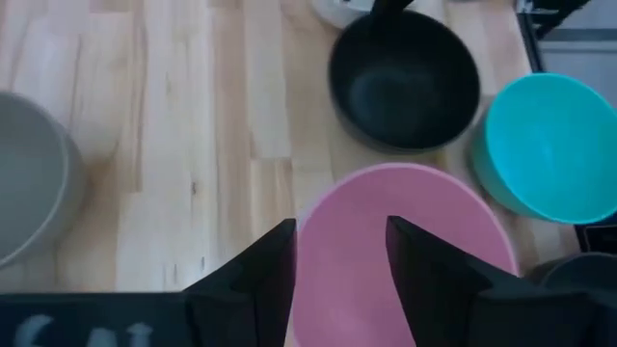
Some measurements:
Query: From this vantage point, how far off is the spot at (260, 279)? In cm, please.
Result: That's 6.4 centimeters.
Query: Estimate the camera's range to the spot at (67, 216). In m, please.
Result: The camera is 0.250 meters from the spot at (67, 216).
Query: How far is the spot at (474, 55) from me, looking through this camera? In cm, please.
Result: Around 39.6 centimeters.
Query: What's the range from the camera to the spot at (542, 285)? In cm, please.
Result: 26.2 centimeters.
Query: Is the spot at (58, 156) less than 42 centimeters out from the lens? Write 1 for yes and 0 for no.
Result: 1
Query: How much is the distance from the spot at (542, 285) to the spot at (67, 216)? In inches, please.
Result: approx 15.7 inches
